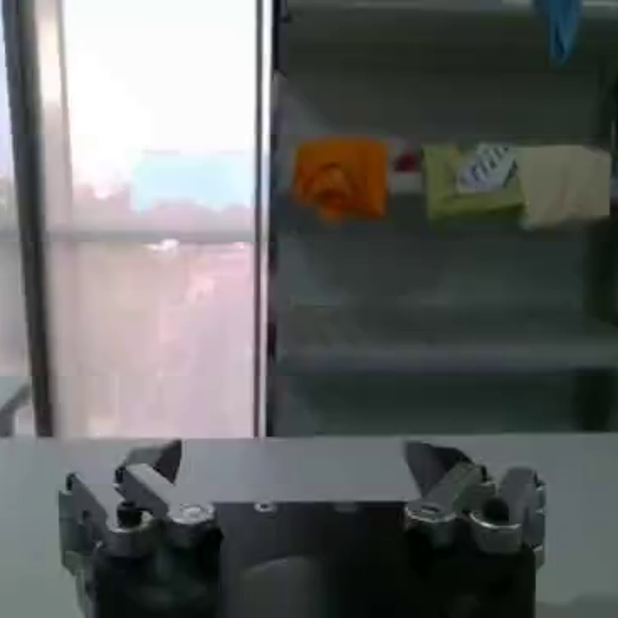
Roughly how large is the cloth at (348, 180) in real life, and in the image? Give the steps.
Physical size ≈ 17.9 cm
Endpoints: (294, 180), (387, 180)
Size in the image = 387 − 294 = 93 px
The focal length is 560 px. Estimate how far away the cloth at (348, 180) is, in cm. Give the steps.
Distance from the camera = focal length × physical size / size in the image = 560 × 17.9 / 93 = 107.8 cm
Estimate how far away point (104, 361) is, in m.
1.76
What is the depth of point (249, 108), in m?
1.59
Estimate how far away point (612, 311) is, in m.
1.49
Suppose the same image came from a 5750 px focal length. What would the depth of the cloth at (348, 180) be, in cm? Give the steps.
Distance from the camera = focal length × physical size / size in the image = 5750 × 17.9 / 93 = 1106.7 cm
